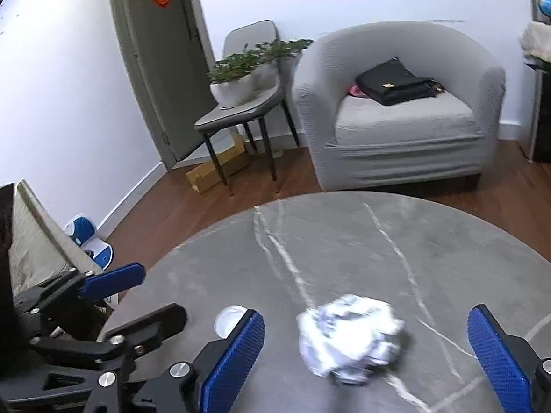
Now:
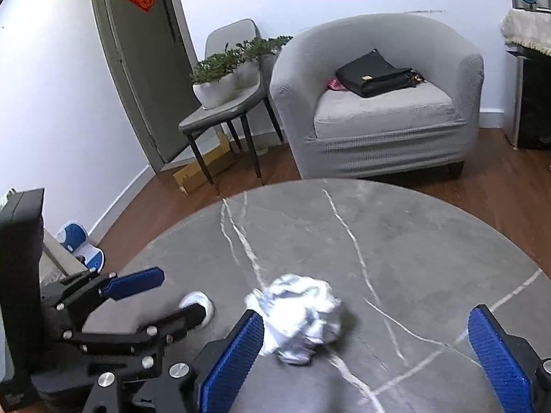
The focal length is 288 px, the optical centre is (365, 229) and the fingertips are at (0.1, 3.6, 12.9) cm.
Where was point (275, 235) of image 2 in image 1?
[317, 248]
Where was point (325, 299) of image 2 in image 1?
[388, 320]
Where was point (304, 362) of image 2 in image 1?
[360, 382]
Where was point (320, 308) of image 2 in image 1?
[384, 330]
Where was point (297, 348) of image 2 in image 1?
[354, 368]
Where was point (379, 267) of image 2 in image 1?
[429, 286]
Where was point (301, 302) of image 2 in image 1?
[365, 324]
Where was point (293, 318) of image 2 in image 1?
[358, 340]
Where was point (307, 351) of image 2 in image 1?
[364, 371]
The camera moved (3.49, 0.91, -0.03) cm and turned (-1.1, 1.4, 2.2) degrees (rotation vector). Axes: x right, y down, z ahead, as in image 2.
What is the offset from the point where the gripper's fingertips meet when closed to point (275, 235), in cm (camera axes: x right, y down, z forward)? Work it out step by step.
Same point in image 1: (317, 248)
Lens distortion: too large to triangulate
Estimated depth ≈ 26.3 cm
Right of the camera ≈ -8.5 cm
Down from the camera ≈ 0.5 cm
Offset = (right, down, depth) − fingertips = (-8.5, 0.5, 26.3) − (0.1, 3.6, 12.9) = (-8.6, -3.1, 13.4) cm
Between the fingers? no
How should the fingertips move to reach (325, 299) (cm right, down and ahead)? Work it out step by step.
Same point in image 1: (388, 320)
Lens distortion: small
With the camera's turn undone = (388, 320) rotated by (1.1, -1.4, -2.2) degrees = (384, 313)
Parallax in x = 384 − 325 = 59 px
Pixels from centre = 384 − 365 = 19 px
Depth = (focal length × move right − pixels from centre × move ahead) ÷ parallax = (288 × 3.49 − 19 × (-0.03)) ÷ 59 = (1005.12 − (-0.57)) ÷ 59 = 1005.69 ÷ 59 = 17.0 cm
Right of the camera = (x − centre x) × depth ÷ focal length = (325 − 365) × 17.0 ÷ 288 = -2.4 cm
Down from the camera = (y − centre y) × depth ÷ focal length = (299 − 229) × 17.0 ÷ 288 = 4.1 cm
Offset = (right, down, depth) − fingertips = (-2.4, 4.1, 17.0) − (0.1, 3.6, 12.9) = (-2.5, 0.5, 4.1) cm
Between the fingers? no
